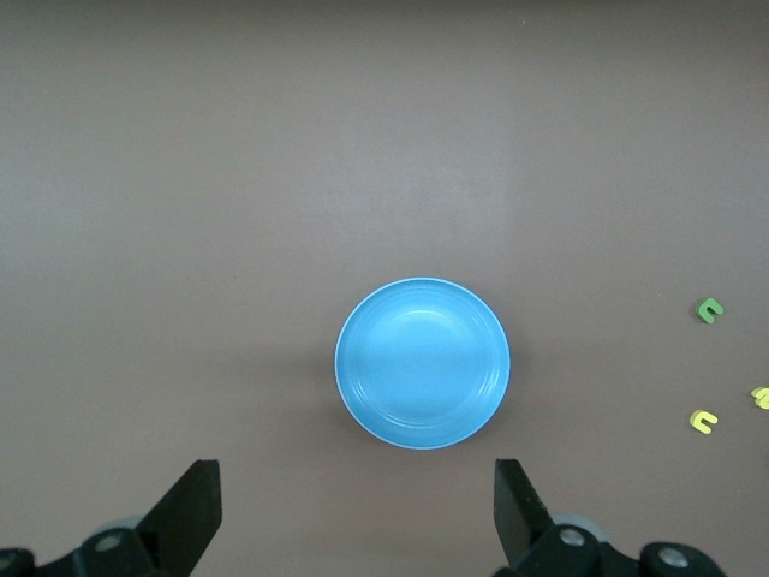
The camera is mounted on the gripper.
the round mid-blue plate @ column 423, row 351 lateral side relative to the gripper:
right
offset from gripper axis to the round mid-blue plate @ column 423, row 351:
right: 5 centimeters, down: 4 centimeters
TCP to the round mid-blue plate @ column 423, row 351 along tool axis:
37 centimeters
